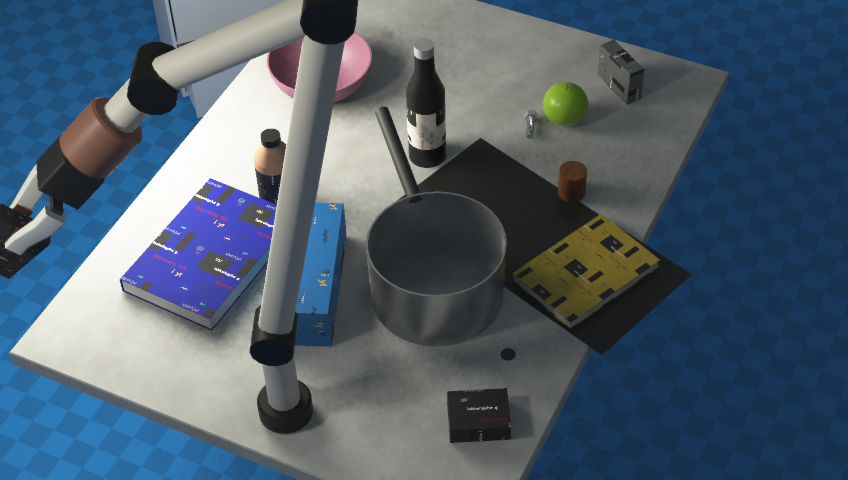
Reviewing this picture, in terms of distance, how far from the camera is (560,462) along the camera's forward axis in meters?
2.867

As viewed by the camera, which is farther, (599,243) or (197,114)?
(197,114)

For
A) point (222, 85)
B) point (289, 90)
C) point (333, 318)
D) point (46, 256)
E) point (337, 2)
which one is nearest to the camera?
point (337, 2)

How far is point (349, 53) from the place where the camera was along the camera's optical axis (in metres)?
2.572

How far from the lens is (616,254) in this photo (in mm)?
2266

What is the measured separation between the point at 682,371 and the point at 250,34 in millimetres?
1623

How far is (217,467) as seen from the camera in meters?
2.878

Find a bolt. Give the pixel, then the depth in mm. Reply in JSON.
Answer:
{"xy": [530, 120], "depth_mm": 2466}

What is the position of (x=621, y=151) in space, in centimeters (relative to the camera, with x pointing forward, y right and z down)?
(243.5, 31.6, -14.1)

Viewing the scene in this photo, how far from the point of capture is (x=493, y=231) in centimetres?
221.3

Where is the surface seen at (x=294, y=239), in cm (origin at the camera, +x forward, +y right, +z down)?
(180.8, -15.4, -0.1)

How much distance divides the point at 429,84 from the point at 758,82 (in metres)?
1.478

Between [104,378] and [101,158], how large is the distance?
1.639ft

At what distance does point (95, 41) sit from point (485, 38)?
4.662 ft

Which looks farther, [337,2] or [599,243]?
[599,243]

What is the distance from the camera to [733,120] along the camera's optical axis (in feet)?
11.397

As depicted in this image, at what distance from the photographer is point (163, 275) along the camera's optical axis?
2.246 meters

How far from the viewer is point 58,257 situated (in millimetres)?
3244
